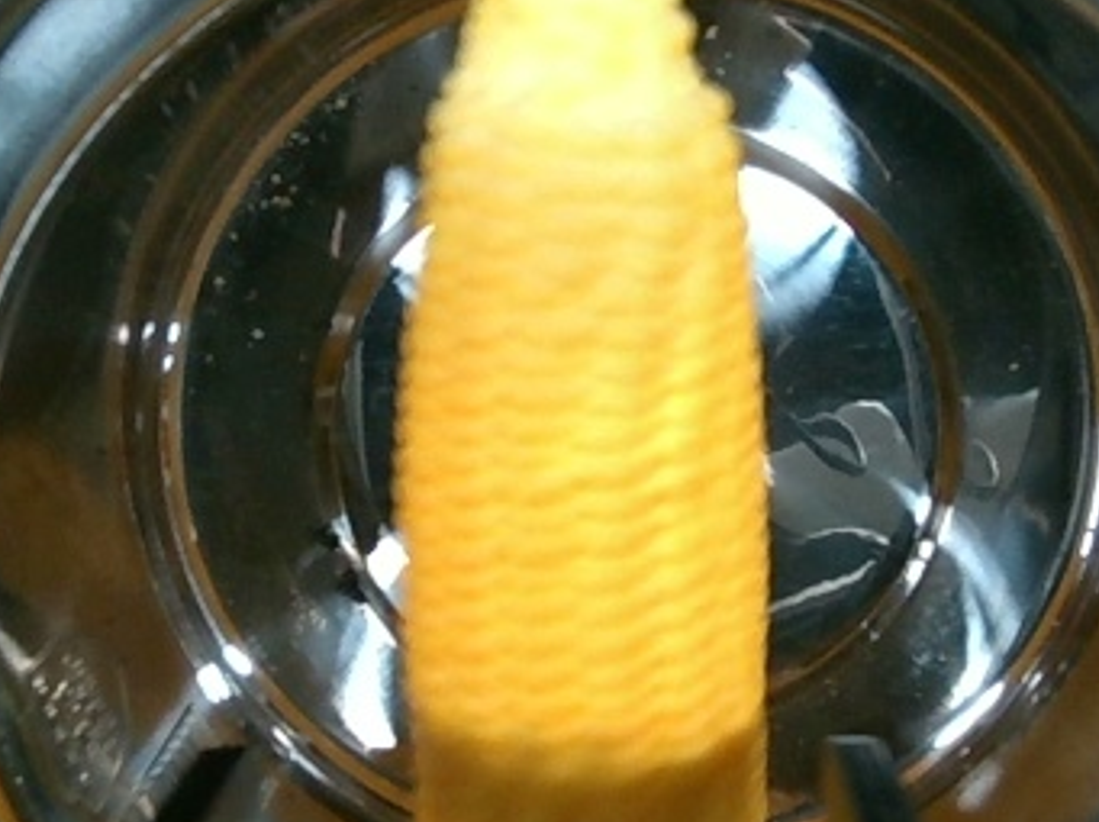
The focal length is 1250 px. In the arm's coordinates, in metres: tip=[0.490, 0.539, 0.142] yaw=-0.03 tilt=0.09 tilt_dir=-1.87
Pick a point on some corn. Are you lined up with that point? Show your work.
Corn: pixel (575, 517)
Spot straight below the gripper: (547, 781)
Error right in the picture ≈ 0.005 m
Error up in the picture ≈ 0.039 m
Picture right, in the arm's axes = (cos(yaw), sin(yaw)) = (cos(-0.03), sin(-0.03)) = (1.000, -0.030)
Picture up, in the arm's axes = (-sin(yaw), cos(yaw)) = (0.030, 1.000)
Move = error right × picture right + error up × picture up = 0.005 × (1.000, -0.030) + 0.039 × (0.030, 1.000) = (0.006, 0.039) m
Target = tip + move = (0.490, 0.539) + (0.006, 0.039) = (0.496, 0.578) m
Length of the move = √(0.006² + 0.039²) = 0.039 m
Lined up (within 0.02 m)? 0.039 ≥ 0.02, so no
